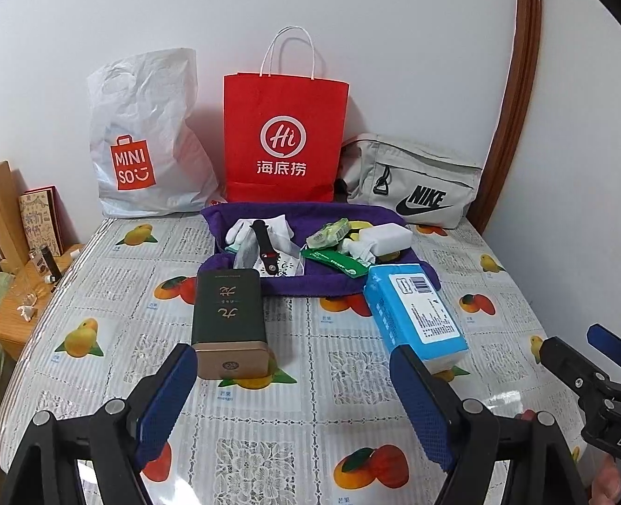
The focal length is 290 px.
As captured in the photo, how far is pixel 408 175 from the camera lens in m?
0.56

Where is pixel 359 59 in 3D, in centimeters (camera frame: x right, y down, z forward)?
(11.6, -43.4, 53.0)

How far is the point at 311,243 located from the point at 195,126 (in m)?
0.40

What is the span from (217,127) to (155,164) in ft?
0.70

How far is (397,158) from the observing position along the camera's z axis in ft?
1.82

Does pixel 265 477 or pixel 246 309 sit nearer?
pixel 265 477

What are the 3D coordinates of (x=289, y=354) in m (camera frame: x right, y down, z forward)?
(-0.025, 0.124, 0.331)

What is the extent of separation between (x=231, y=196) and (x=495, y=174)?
73.1cm

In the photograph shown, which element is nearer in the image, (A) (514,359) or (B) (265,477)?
(B) (265,477)

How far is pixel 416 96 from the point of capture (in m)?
0.59

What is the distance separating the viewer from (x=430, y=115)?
0.62 m

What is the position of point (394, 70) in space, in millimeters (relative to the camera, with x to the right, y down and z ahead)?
(201, -427, 548)

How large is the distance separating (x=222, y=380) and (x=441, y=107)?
0.75 metres

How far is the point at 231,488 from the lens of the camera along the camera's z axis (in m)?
0.19

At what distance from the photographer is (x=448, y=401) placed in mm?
75

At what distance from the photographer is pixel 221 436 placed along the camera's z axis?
0.768 feet

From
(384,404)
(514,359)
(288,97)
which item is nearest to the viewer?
(384,404)

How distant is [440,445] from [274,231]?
430mm

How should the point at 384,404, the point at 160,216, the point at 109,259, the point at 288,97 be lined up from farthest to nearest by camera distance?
1. the point at 160,216
2. the point at 288,97
3. the point at 109,259
4. the point at 384,404

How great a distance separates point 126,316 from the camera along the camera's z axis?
0.33 metres

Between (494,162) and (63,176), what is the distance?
1228 millimetres

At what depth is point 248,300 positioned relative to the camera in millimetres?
308

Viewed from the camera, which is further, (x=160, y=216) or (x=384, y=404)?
(x=160, y=216)
